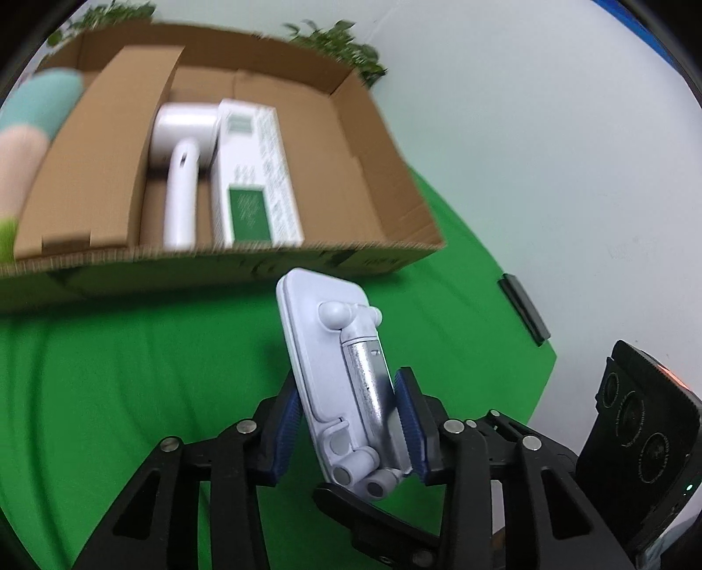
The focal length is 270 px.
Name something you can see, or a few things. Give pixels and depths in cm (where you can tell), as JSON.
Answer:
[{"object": "white hair dryer", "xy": [182, 176], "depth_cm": 14.3}, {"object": "cardboard box", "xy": [360, 246], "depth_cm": 18.1}, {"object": "cardboard divider", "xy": [97, 158]}, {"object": "white folding phone stand", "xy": [347, 377], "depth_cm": 11.1}]

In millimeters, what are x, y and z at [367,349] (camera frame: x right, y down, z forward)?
(7, 20, 114)

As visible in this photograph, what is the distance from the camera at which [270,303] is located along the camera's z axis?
196mm

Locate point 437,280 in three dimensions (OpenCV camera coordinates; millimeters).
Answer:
(116, -32, 346)

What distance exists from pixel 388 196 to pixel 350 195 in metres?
0.043

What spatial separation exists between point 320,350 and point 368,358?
2.1 cm

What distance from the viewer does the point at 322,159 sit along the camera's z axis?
11.32 inches

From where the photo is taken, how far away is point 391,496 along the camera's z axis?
0.498ft

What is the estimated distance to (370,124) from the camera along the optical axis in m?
0.298

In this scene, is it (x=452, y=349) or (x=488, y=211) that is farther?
(x=488, y=211)

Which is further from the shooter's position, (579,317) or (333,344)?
(579,317)

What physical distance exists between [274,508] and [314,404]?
84mm

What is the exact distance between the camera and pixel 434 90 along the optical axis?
615mm

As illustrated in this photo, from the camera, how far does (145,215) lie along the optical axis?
0.149m

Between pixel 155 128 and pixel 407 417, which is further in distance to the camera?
pixel 155 128

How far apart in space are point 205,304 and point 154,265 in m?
0.061

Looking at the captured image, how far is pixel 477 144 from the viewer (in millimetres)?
569

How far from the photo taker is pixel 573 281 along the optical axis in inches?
17.77
